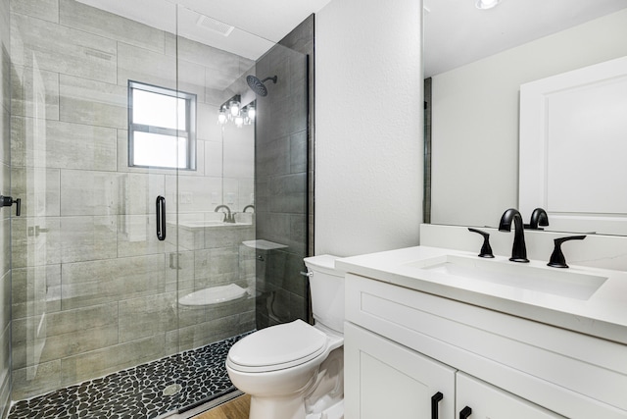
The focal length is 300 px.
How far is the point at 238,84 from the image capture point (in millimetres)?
2004

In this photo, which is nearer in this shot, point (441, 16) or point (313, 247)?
point (441, 16)

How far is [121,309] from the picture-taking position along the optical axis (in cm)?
195

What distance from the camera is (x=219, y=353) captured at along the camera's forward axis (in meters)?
2.00

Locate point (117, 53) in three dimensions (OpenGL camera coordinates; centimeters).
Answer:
(-122, 97, -186)

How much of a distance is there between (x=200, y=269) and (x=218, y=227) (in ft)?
0.99

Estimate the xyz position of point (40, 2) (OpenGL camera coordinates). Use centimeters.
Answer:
(-152, 116, -166)

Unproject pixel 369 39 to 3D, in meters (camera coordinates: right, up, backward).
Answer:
(0.31, 0.94, -1.66)

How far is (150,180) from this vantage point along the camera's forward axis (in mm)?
1929

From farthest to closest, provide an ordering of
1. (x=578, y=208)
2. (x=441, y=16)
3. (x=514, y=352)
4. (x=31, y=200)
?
(x=31, y=200) → (x=441, y=16) → (x=578, y=208) → (x=514, y=352)

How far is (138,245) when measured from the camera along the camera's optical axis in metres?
1.98

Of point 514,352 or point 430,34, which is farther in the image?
point 430,34

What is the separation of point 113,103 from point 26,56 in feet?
1.38

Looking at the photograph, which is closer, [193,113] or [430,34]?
[430,34]

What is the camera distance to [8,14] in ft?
5.10

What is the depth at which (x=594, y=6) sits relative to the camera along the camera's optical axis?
0.98 m

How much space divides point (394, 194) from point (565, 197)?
682mm

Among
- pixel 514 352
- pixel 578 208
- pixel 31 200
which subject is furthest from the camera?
pixel 31 200

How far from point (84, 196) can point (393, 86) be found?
6.17 ft

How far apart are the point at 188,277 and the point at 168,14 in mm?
1659

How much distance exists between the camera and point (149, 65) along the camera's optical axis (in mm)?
1915

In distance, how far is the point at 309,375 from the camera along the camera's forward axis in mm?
1345

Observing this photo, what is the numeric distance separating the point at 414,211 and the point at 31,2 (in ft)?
7.74
